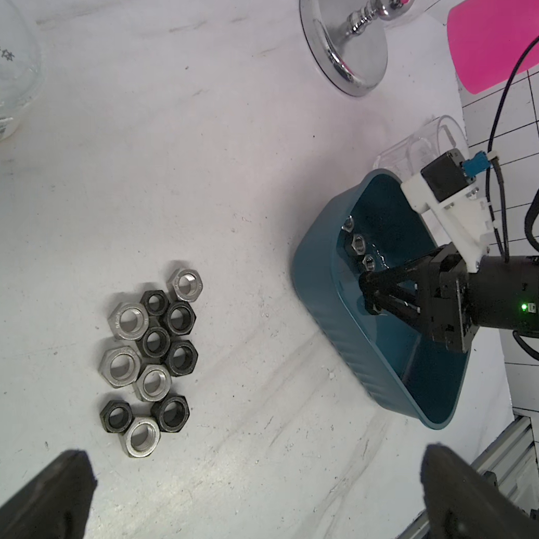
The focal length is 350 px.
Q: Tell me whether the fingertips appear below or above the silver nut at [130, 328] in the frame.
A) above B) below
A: B) below
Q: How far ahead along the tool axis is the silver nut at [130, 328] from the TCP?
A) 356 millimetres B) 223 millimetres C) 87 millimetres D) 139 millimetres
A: D) 139 millimetres
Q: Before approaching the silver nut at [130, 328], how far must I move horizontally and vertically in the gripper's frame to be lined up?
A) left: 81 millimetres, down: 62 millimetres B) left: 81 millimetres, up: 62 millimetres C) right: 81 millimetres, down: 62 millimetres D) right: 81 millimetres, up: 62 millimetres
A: A) left: 81 millimetres, down: 62 millimetres
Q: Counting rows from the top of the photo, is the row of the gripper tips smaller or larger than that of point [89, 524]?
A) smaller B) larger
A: A) smaller
